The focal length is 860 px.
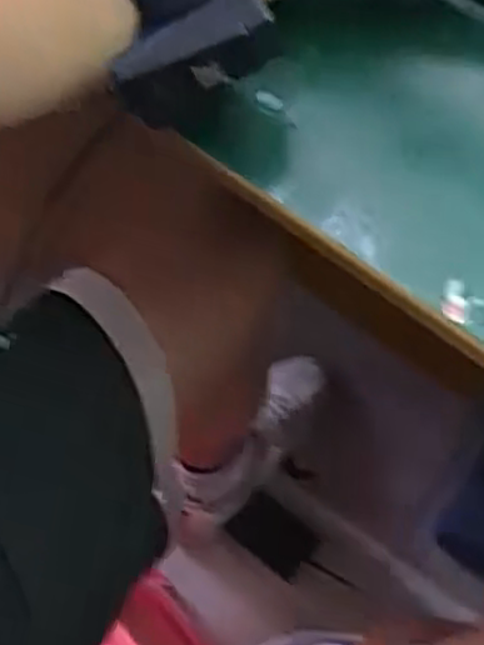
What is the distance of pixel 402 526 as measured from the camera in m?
1.01

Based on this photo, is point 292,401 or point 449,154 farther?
point 292,401

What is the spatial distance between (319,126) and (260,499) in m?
0.71

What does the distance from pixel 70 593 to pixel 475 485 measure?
0.62 m

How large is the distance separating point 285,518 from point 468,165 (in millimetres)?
725

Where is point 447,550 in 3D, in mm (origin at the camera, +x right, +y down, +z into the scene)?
(239, 267, 986)

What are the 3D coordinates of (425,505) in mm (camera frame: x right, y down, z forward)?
(219, 219, 1011)

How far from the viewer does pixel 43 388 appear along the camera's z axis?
0.51m

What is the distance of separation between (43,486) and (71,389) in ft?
0.19

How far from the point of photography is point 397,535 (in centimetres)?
101.0

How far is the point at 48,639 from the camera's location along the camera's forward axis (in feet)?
1.55

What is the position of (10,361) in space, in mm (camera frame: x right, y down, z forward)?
(-135, 24, 513)

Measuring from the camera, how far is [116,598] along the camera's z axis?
505mm

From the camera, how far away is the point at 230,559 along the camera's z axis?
1.03m

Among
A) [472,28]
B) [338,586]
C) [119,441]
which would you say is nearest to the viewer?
[472,28]

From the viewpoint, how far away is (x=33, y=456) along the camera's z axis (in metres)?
0.49

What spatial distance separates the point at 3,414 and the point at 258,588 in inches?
23.41

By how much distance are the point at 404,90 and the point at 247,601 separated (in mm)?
752

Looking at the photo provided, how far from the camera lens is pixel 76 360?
516 mm

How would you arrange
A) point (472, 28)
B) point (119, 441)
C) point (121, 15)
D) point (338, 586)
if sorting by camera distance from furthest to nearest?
point (338, 586) > point (119, 441) > point (472, 28) > point (121, 15)

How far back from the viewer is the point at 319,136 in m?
0.43

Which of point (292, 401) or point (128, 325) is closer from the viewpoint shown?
point (128, 325)

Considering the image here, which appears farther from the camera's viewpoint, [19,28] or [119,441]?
[119,441]
